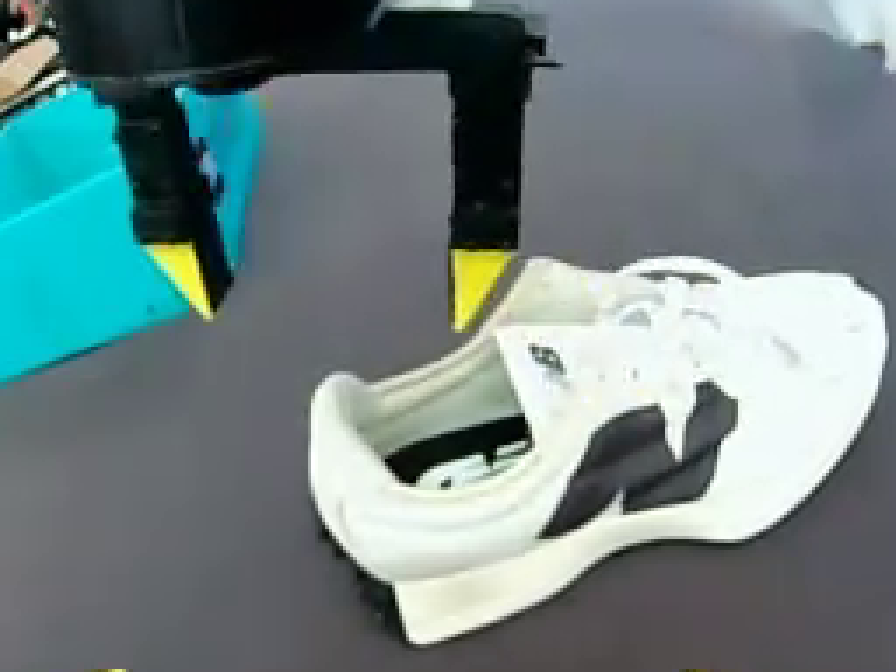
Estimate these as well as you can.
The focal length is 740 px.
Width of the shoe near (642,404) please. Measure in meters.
about 0.128 meters

